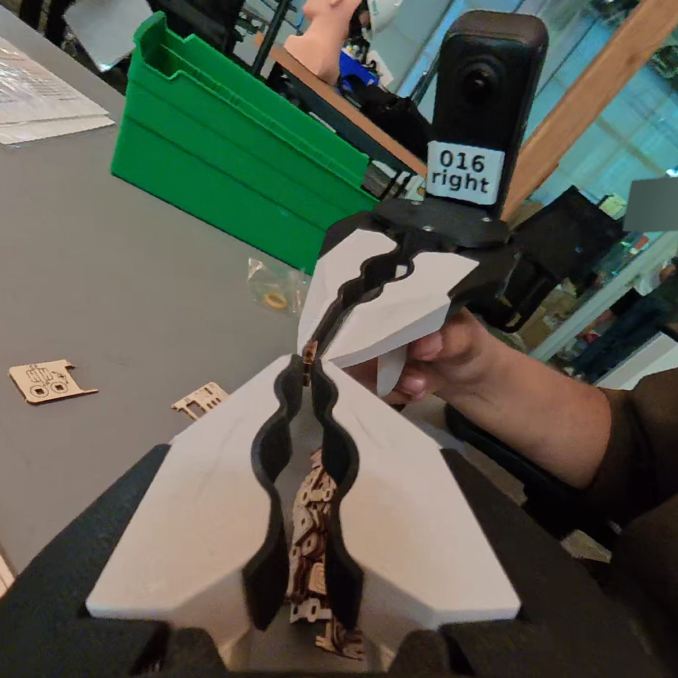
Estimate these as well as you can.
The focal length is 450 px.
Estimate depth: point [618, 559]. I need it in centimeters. 31.2 cm
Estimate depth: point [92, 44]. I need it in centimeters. 266.4 cm
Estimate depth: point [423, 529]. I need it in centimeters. 7.3 cm
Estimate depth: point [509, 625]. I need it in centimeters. 5.9 cm
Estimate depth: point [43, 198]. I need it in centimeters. 31.6 cm
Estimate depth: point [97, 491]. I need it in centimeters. 17.7 cm
